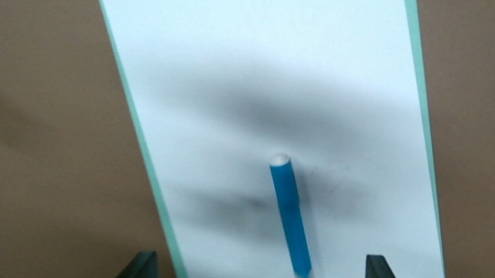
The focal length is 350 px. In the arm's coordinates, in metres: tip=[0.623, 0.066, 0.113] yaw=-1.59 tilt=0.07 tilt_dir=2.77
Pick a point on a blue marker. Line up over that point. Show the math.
Blue marker: at (280, 165)
Going straight down, the gripper lands at: (276, 187)
Offset right in the picture ≈ 0.004 m
Offset up in the picture ≈ 0.017 m
Picture right, in the arm's axes = (cos(yaw), sin(yaw)) = (cos(-1.59), sin(-1.59)) = (-0.019, -1.000)
Picture up, in the arm's axes = (-sin(yaw), cos(yaw)) = (1.000, -0.019)
Move = offset right · picture right + offset up · picture up = 0.004 · (-0.019, -1.000) + 0.017 · (1.000, -0.019) = (0.017, -0.004) m
Goal = tip + move = (0.623, 0.066) + (0.017, -0.004) = (0.640, 0.062) m
Length of the move = √(0.017² + (-0.004)²) = 0.017 m
Lined up before the move (within 0.02 m)? 0.017 < 0.02, so yes
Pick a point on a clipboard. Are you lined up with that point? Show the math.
Clipboard: at (260, 50)
Going straight down, the gripper lands at: (276, 187)
Offset right in the picture ≈ -0.010 m
Offset up in the picture ≈ 0.102 m
Picture right, in the arm's axes = (cos(yaw), sin(yaw)) = (cos(-1.59), sin(-1.59)) = (-0.019, -1.000)
Picture up, in the arm's axes = (-sin(yaw), cos(yaw)) = (1.000, -0.019)
Move = offset right · picture right + offset up · picture up = -0.010 · (-0.019, -1.000) + 0.102 · (1.000, -0.019) = (0.102, 0.008) m
Goal = tip + move = (0.623, 0.066) + (0.102, 0.008) = (0.725, 0.074) m
Length of the move = √(0.102² + 0.008²) = 0.102 m
Lined up (within 0.02 m)? 0.102 ≥ 0.02, so no
